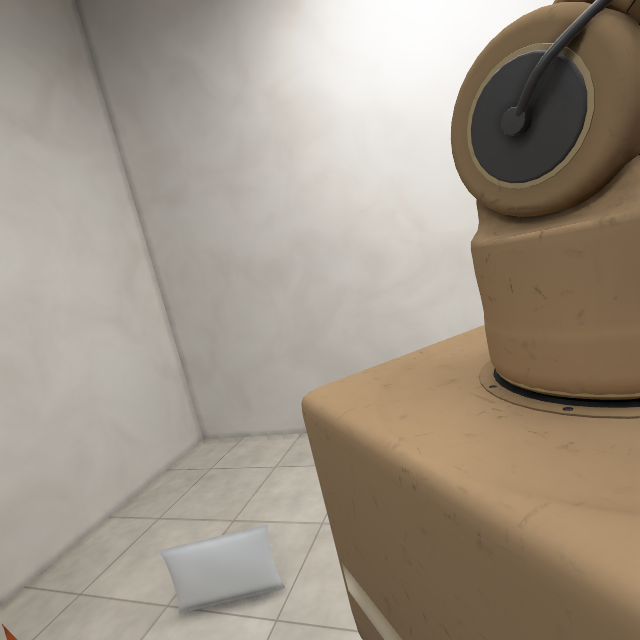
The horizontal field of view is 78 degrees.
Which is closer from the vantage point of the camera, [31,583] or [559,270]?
[559,270]

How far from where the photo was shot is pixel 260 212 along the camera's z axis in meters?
2.378

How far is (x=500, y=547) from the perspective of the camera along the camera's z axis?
0.581ft

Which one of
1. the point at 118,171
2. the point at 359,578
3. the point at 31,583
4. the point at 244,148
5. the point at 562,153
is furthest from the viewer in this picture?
the point at 118,171

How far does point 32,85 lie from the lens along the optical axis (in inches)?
83.82

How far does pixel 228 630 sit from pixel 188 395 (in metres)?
1.764

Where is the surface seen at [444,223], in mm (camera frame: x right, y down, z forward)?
(645, -500, 2053)

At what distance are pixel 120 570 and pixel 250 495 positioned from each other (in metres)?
0.620

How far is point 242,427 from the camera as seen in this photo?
277.0 cm

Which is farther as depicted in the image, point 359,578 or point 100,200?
point 100,200

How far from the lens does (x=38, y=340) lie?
6.374ft

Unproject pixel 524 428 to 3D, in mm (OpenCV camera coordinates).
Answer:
(123, 66, 239)

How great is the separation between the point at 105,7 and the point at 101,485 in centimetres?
281.6

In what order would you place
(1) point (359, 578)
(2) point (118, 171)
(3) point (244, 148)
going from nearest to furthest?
(1) point (359, 578)
(3) point (244, 148)
(2) point (118, 171)

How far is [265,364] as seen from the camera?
2.597 metres

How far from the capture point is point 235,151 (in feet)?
7.698

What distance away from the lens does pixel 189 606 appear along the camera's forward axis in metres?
1.370

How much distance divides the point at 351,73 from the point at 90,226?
169.3 centimetres

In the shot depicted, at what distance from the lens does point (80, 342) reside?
2.144 meters

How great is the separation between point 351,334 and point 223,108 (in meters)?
1.519

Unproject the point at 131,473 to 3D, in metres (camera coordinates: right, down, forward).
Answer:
(-1.096, 0.892, 2.305)

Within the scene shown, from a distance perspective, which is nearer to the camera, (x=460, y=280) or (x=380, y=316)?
(x=460, y=280)

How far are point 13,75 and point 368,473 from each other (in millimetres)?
2751
